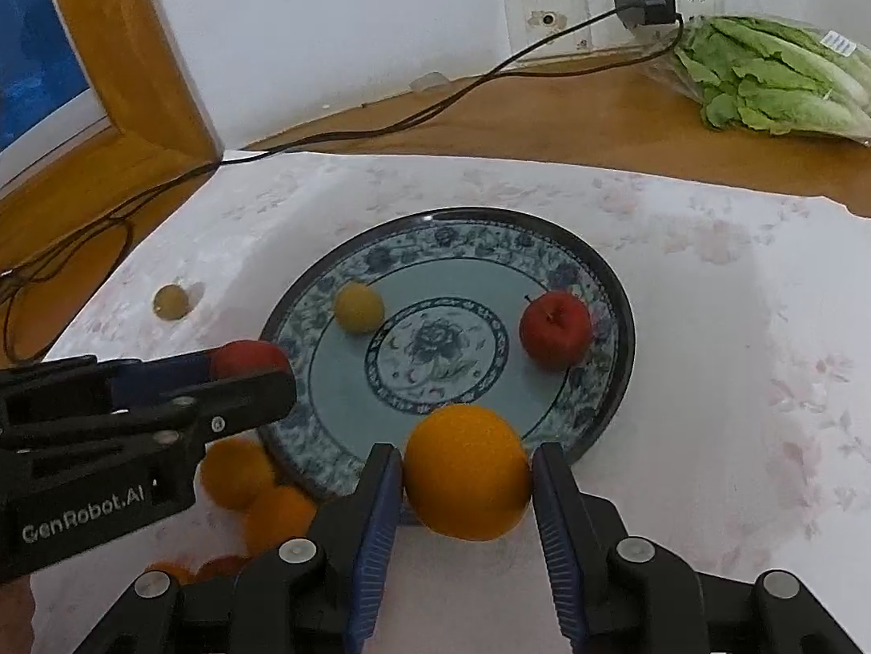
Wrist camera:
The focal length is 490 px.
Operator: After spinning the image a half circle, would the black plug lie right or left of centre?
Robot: left
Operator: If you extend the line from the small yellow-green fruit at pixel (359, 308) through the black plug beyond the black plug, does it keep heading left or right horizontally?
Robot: right
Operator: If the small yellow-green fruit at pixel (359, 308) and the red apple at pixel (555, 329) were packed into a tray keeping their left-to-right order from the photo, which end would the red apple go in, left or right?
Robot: right
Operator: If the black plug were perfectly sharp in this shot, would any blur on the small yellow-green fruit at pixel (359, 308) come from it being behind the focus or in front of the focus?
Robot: in front of the focus
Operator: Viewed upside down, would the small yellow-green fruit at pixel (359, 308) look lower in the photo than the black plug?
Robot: no
